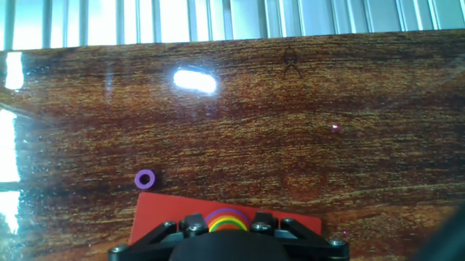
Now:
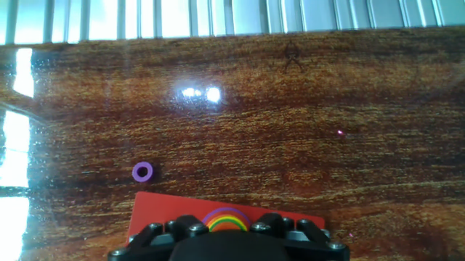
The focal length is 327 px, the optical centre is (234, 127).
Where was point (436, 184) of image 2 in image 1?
[429, 187]
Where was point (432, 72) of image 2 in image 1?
[428, 77]
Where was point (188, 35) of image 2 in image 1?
[187, 40]
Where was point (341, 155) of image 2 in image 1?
[339, 160]
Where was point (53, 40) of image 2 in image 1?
[52, 47]
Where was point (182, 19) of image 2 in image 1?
[181, 23]
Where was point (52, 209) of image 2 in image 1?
[56, 216]
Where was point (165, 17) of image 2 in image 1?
[164, 22]
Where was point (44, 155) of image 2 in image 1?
[47, 163]
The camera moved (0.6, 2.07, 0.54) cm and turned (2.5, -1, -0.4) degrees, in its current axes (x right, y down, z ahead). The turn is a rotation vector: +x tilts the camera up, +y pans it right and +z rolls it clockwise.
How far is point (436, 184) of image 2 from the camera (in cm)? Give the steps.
Same point in image 1: (429, 187)
Lens distortion: small
With the camera's turn undone = (429, 187) rotated by (-2.5, 1, 0.4) degrees = (438, 204)
Parallax in y = 204 - 184 = 20 px
Pixels from centre = 204 - 127 = 77 px
Depth = (focal length * move down - pixels from centre * move ahead) / parallax = (327 * 2.07 - 77 * 0.54) / 20 = (676.89 - 41.58) / 20 = 635.31 / 20 = 31.8 cm
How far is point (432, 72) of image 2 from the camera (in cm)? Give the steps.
Same point in image 1: (428, 77)
Lens distortion: small
With the camera's turn undone = (428, 77) rotated by (-2.5, 1, 0.4) degrees = (435, 92)
Parallax in y = 92 - 72 = 20 px
Pixels from centre = 92 - 127 = -35 px
Depth = (focal length * move down - pixels from centre * move ahead) / parallax = (327 * 2.07 - (-35) * 0.54) / 20 = (676.89 - (-18.9)) / 20 = 695.79 / 20 = 34.8 cm
